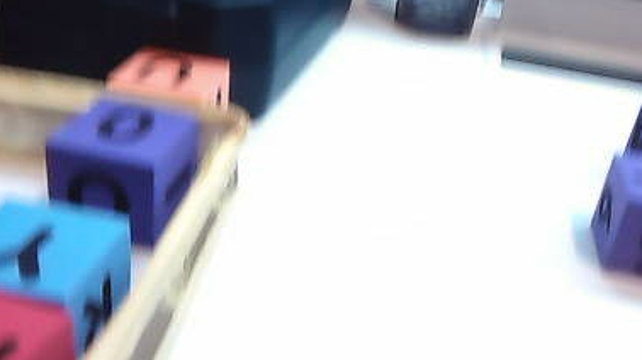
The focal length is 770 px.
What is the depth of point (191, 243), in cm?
31.1
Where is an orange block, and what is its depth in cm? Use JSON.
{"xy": [165, 73], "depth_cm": 42.0}
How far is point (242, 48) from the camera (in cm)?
45.4
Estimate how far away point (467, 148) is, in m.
0.51
